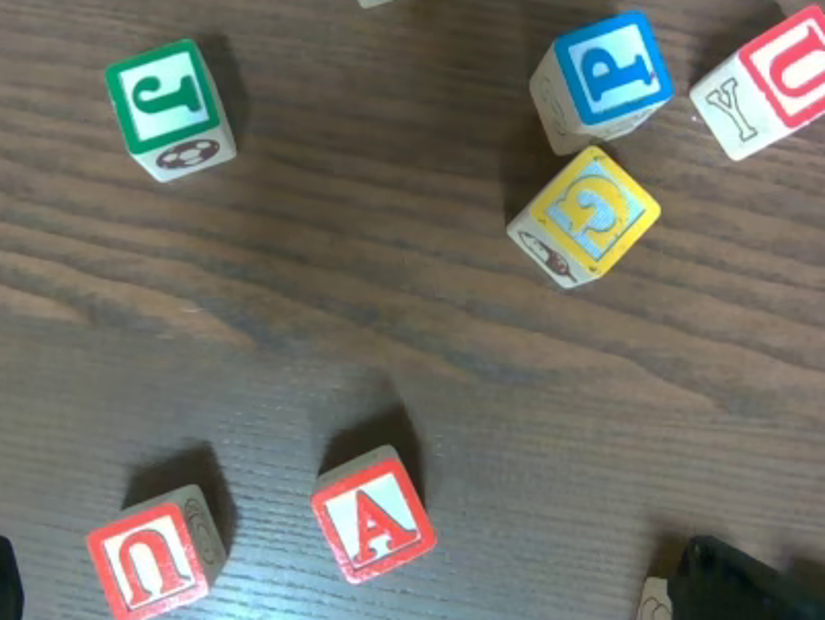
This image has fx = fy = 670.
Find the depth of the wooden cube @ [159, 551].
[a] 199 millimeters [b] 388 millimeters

a

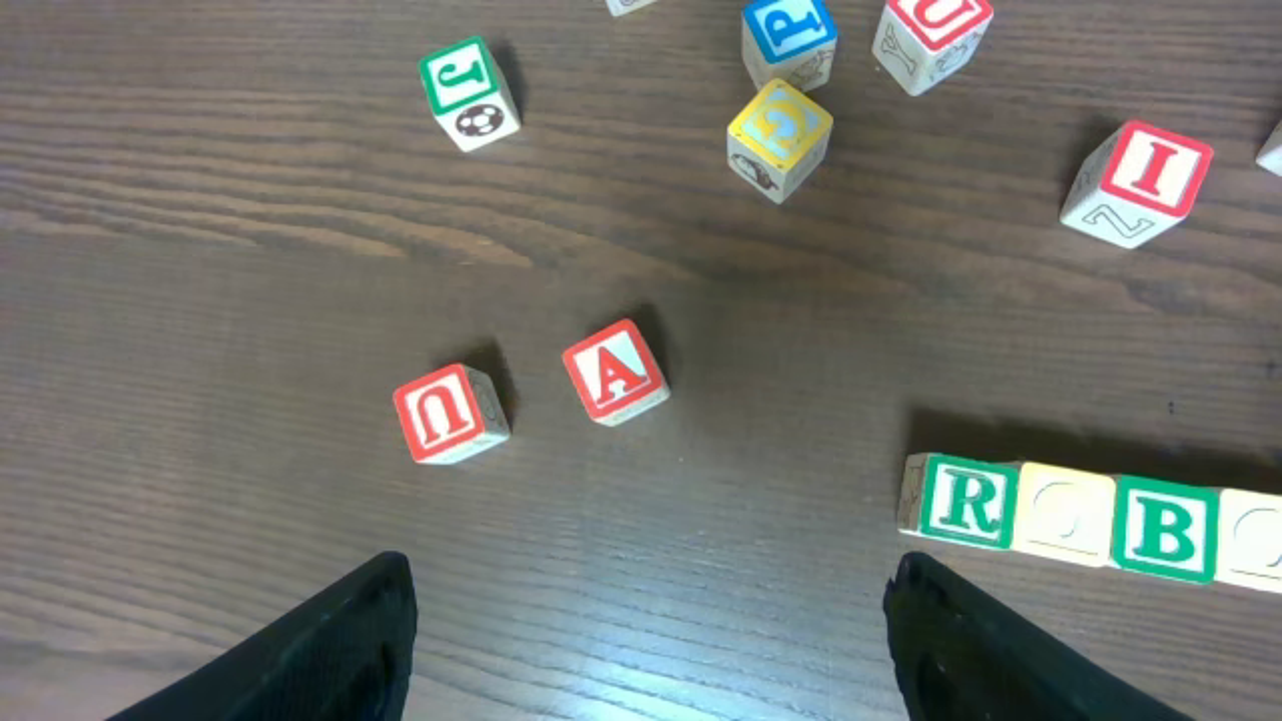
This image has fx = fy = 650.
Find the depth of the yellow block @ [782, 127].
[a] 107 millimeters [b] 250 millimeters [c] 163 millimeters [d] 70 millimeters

b

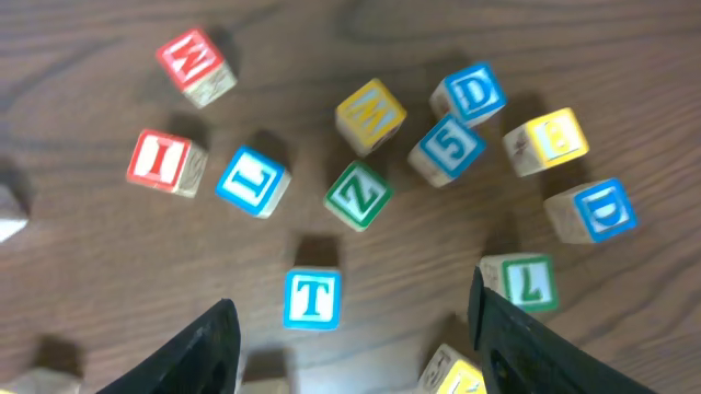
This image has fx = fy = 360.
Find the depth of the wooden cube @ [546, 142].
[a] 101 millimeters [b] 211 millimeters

b

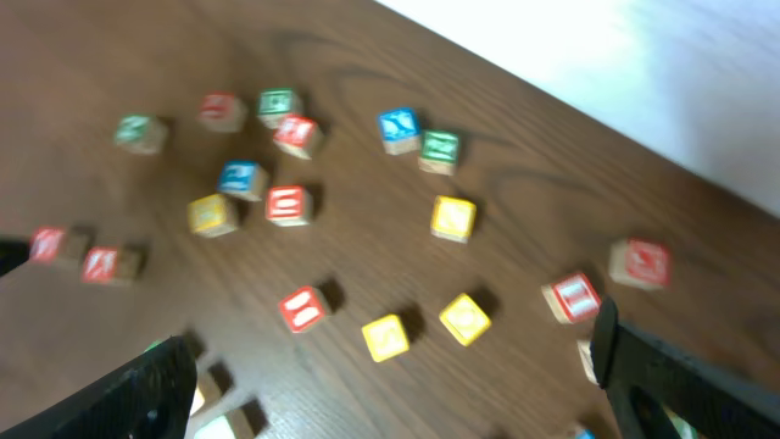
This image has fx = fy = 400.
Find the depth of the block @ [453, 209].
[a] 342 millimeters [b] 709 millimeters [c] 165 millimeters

a

